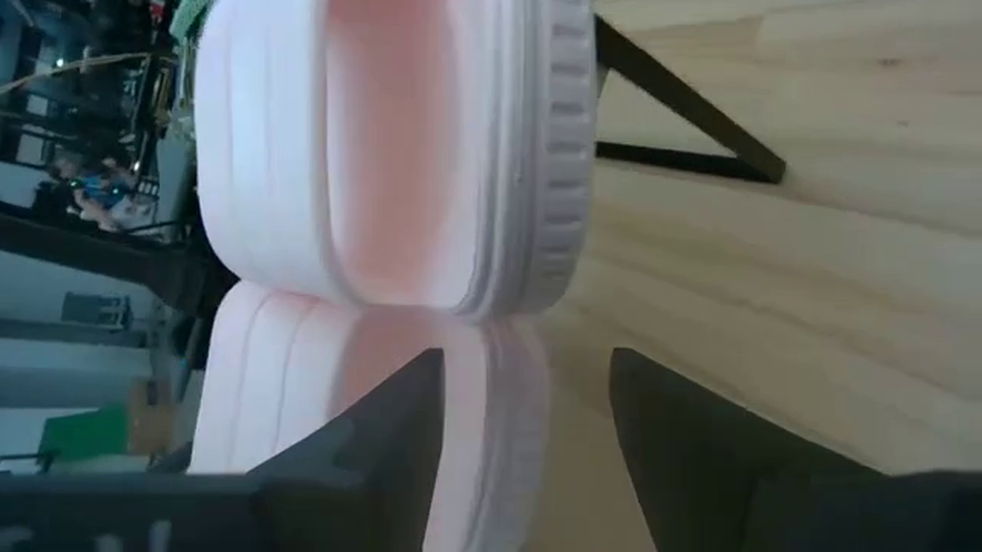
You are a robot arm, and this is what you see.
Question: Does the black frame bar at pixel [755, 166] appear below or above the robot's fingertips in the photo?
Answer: above

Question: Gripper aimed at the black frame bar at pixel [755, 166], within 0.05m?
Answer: no

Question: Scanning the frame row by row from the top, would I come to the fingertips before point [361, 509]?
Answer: yes

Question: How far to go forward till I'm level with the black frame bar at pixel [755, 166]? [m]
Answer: about 0.147m

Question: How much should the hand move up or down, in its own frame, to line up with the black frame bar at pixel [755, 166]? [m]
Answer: up by 0.023m

